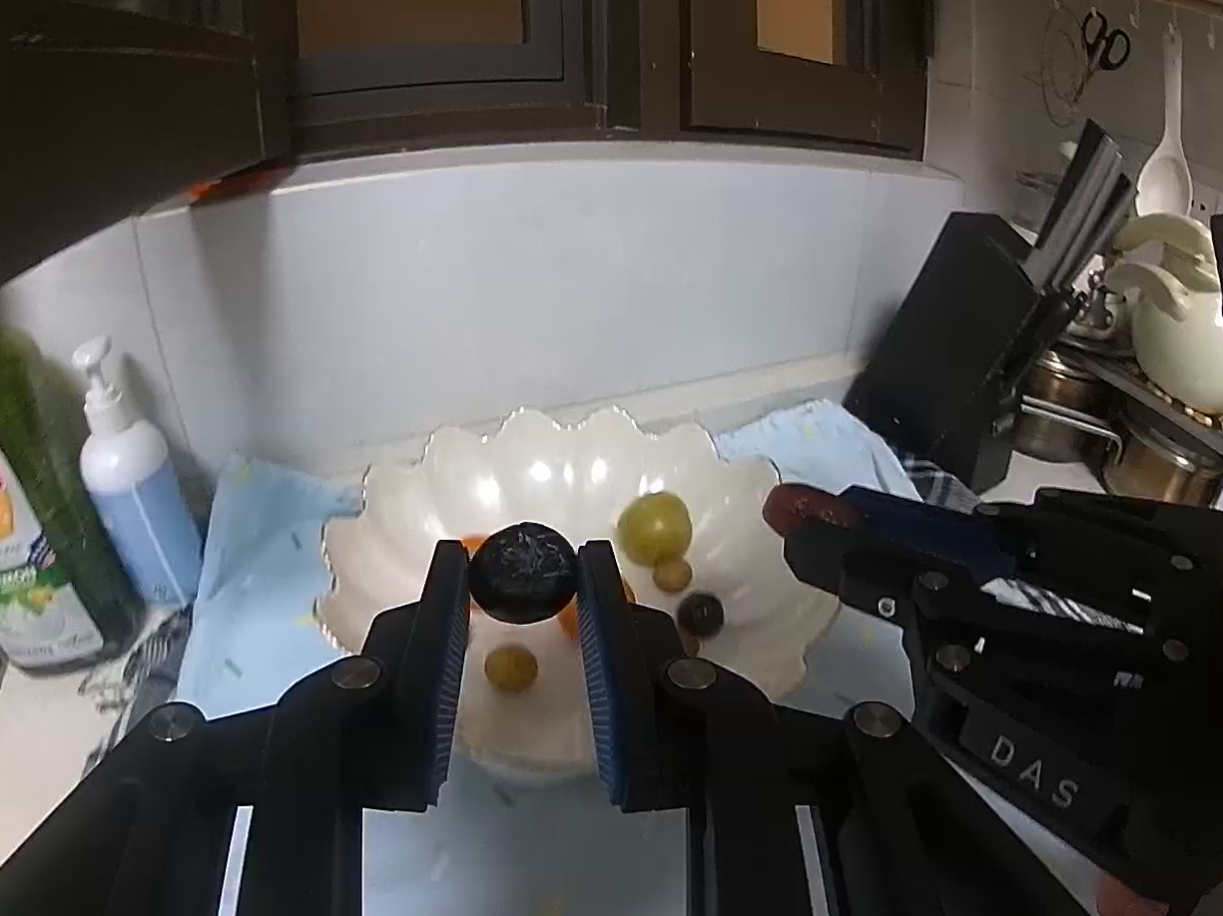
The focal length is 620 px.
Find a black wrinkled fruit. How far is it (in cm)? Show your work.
Pixel: (520, 572)
Endpoints: (522, 523), (522, 623)
Span in the image = 623 - 523 = 100 px
Physical span ≈ 2.0 cm
Depth = focal length · physical span / span in the image = 620 · 2.0 / 100 = 12.4 cm
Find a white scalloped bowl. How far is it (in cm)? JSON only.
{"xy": [565, 478], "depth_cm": 43.5}
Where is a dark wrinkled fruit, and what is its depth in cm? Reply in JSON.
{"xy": [698, 613], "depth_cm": 32.0}
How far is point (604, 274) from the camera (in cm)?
43.3
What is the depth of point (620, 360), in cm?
47.2
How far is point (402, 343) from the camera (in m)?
0.405
